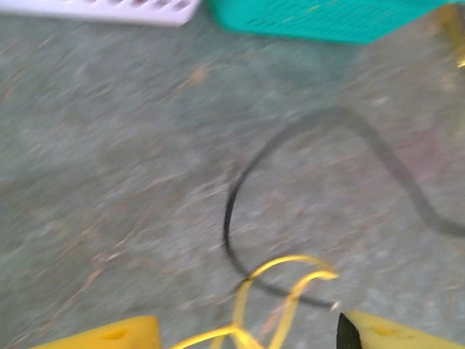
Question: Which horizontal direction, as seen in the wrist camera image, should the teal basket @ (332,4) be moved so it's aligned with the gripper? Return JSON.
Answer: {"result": "left"}

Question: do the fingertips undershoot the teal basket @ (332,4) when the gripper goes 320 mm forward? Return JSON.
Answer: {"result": false}

